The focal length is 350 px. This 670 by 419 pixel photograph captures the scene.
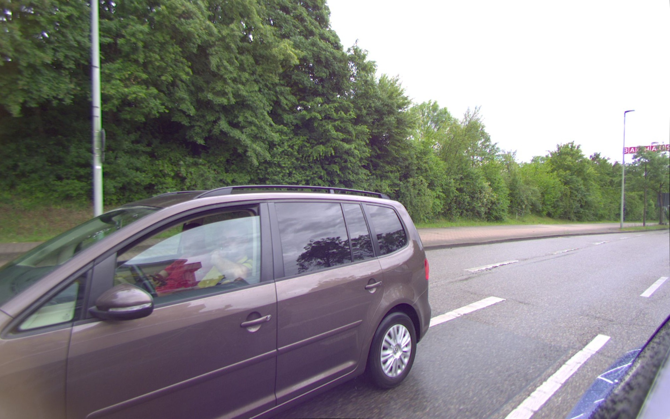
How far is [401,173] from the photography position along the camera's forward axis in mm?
22956

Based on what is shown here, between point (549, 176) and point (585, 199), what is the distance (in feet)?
31.8

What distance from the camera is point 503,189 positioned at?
3047 centimetres

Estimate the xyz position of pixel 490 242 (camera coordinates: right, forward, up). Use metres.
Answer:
(6.98, 15.13, -1.57)

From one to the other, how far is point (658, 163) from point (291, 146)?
35.7m

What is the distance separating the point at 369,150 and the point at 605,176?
48.7m

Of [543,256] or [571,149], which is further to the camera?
[571,149]

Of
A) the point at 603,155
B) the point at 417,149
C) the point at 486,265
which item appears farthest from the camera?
the point at 603,155

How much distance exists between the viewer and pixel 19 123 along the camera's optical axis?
566 inches

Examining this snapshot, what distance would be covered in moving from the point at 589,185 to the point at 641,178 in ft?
36.1

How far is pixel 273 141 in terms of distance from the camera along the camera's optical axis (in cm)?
1664

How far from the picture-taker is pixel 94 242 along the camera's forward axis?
9.03ft

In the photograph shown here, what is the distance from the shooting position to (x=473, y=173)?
27.2 metres

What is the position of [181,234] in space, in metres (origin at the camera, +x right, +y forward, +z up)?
(-0.82, 1.91, -0.15)

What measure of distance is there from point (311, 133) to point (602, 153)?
6397 centimetres

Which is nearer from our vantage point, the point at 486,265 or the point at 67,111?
the point at 486,265

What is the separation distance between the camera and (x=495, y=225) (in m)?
25.0

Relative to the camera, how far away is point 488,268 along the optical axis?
340 inches

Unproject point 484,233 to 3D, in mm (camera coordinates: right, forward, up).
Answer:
(8119, 18267, -1400)

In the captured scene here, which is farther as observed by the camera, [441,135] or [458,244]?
[441,135]

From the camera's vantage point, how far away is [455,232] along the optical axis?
716 inches

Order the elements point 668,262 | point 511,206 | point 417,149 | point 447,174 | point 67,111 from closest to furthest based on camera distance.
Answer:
point 668,262 → point 67,111 → point 417,149 → point 447,174 → point 511,206

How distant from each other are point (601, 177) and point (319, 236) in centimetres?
6086
